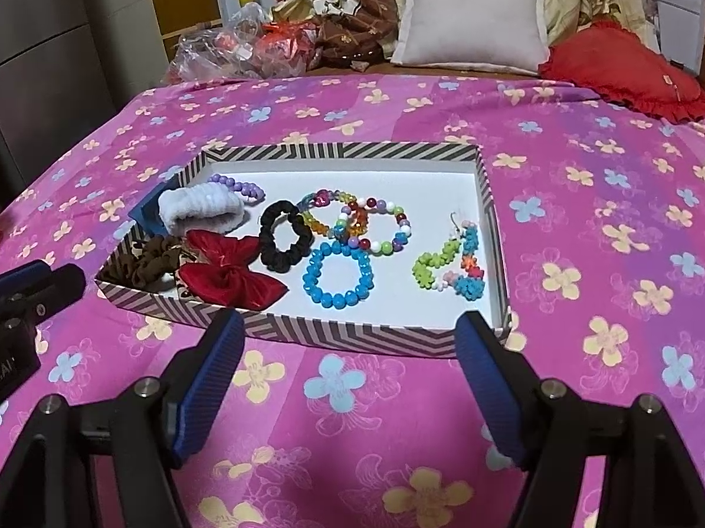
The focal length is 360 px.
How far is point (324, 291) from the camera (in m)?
0.274
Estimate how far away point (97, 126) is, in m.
1.200
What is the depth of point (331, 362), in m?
0.227
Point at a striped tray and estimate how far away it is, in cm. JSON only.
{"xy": [325, 333], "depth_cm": 21.7}
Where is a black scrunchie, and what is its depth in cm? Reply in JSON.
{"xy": [275, 259], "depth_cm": 29.3}
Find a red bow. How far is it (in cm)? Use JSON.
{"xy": [223, 280], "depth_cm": 25.8}
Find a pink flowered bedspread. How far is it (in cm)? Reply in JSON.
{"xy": [639, 211], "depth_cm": 29.2}
